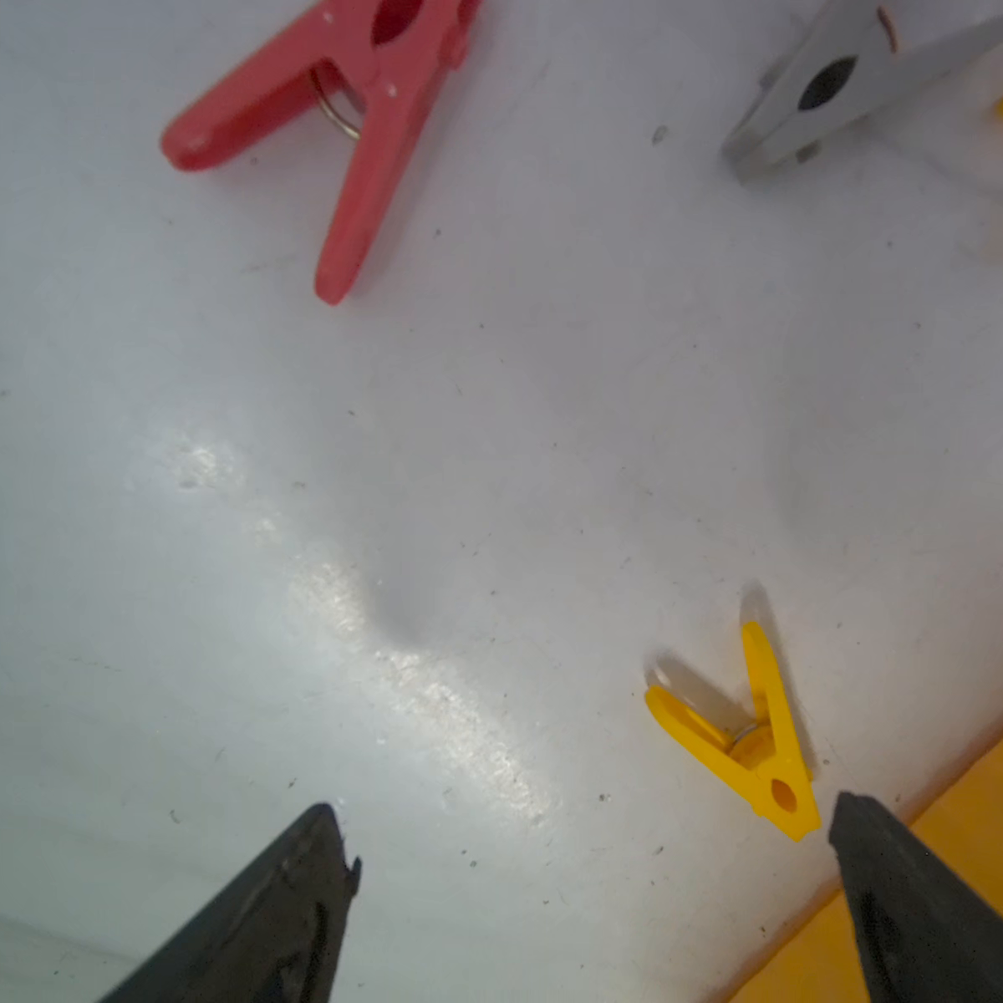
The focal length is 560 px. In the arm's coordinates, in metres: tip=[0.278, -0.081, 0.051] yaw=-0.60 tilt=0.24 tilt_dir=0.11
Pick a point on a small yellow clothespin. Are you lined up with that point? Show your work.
Small yellow clothespin: pixel (746, 740)
Spot straight below the gripper: (539, 679)
Gap right in the image: about 0.050 m
Gap up in the image: about -0.019 m
Image right, in the arm's axes = (cos(yaw), sin(yaw)) = (cos(-0.60), sin(-0.60)) = (0.825, -0.565)
Image up, in the arm's axes = (-sin(yaw), cos(yaw)) = (0.565, 0.825)
Move = gap right * image right + gap up * image up = 0.050 * (0.825, -0.565) + (-0.019) * (0.565, 0.825) = (0.031, -0.044) m
Goal = tip + move = (0.278, -0.081) + (0.031, -0.044) = (0.309, -0.125) m
Length of the move = sqrt(0.031^2 + (-0.044)^2) = 0.054 m
Lined up (within 0.02 m)? 0.054 >= 0.02, so no
